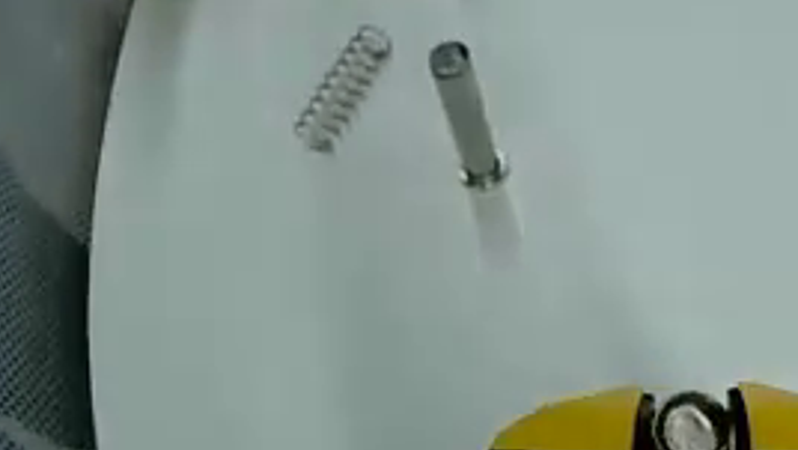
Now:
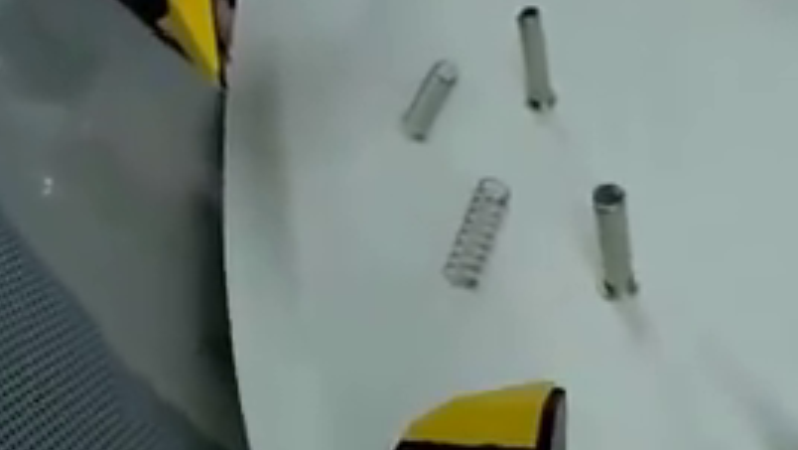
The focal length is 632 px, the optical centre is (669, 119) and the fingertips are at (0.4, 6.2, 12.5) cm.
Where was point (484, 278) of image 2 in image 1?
[341, 143]
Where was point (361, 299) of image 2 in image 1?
[215, 154]
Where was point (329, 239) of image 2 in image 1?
[203, 84]
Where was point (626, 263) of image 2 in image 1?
[488, 143]
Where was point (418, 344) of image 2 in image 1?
[256, 212]
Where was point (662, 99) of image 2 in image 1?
out of view
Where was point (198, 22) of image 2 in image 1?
out of view
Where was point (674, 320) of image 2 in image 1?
[541, 216]
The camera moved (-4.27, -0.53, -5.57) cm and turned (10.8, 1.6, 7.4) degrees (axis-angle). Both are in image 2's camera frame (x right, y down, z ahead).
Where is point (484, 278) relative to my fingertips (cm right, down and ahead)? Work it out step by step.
In image 1: (341, 143)
Lens distortion: too large to triangulate
Depth: about 25.7 cm
Right of the camera: about -7.9 cm
Down from the camera: about 6.8 cm
Offset = (right, down, depth) - fingertips = (-7.9, 6.8, 25.7) - (0.4, 6.2, 12.5) = (-8.3, 0.6, 13.2) cm
Between the fingers? no
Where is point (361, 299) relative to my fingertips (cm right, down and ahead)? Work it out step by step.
In image 1: (215, 154)
Lens distortion: too large to triangulate
Depth: about 24.4 cm
Right of the camera: about -13.4 cm
Down from the camera: about 7.9 cm
Offset = (right, down, depth) - fingertips = (-13.4, 7.9, 24.4) - (0.4, 6.2, 12.5) = (-13.8, 1.7, 11.9) cm
Between the fingers? no
